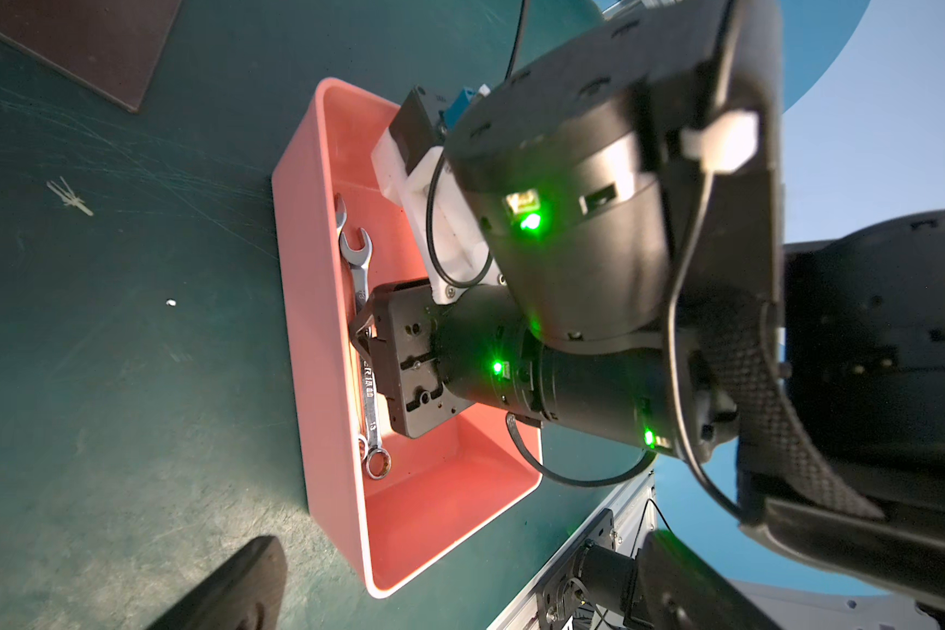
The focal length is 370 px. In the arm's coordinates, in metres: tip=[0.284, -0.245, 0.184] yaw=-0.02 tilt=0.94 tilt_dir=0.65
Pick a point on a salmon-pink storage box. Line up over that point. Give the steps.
Salmon-pink storage box: at (317, 406)
Where the gripper would land: (251, 421)
Error right in the image ≈ 0.019 m
Error up in the image ≈ 0.010 m
Image right, in the arm's axes = (cos(yaw), sin(yaw)) = (cos(-0.02), sin(-0.02)) = (1.000, -0.020)
Image up, in the arm's axes = (-sin(yaw), cos(yaw)) = (0.020, 1.000)
Move = error right * image right + error up * image up = 0.019 * (1.000, -0.020) + 0.010 * (0.020, 1.000) = (0.019, 0.010) m
New position = tip + move = (0.284, -0.245) + (0.019, 0.010) = (0.303, -0.235) m
Length of the move = sqrt(0.019^2 + 0.010^2) = 0.021 m
Lined up to begin with (within 0.02 m)? 0.021 >= 0.02, so no
